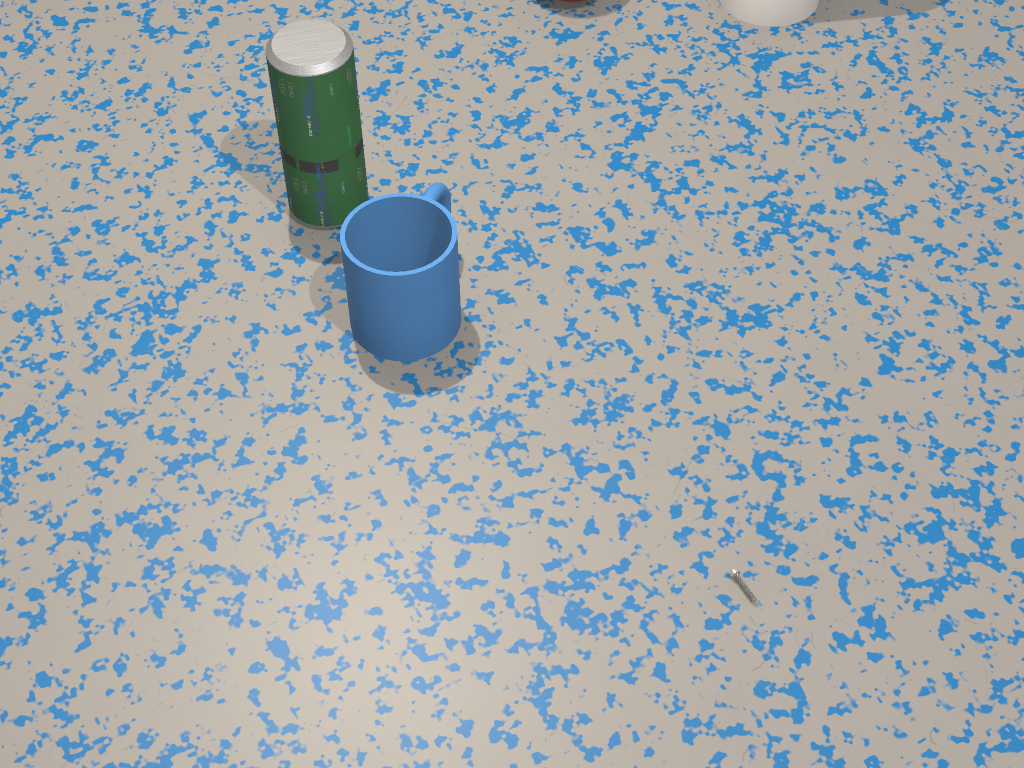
Width-wise, the mug comes in at 7 centimetres.
Measured along its longest side, the can is about 14 centimetres.
The breadth of the can is about 5 centimetres.
In real life, the mug is about 10 centimetres long.
In camera coordinates, the mug has a depth of 96 centimetres.
